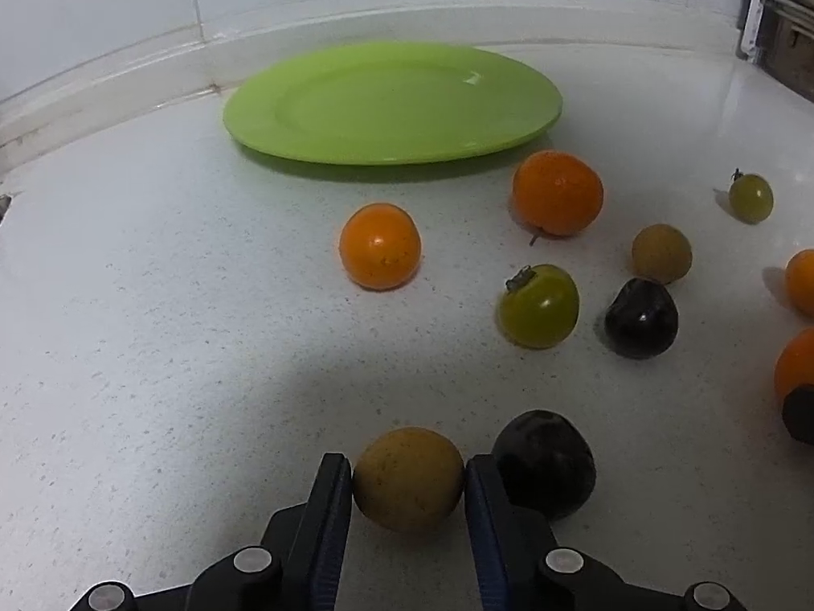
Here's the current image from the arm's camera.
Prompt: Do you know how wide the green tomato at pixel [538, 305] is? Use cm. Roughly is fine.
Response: 3 cm.

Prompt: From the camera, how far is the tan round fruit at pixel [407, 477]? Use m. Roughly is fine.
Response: 0.11 m.

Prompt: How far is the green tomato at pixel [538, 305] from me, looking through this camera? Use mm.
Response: 156 mm.

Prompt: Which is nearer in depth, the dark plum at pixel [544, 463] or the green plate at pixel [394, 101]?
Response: The dark plum.

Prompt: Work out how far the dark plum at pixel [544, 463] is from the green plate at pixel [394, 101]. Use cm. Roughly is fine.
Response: 27 cm.

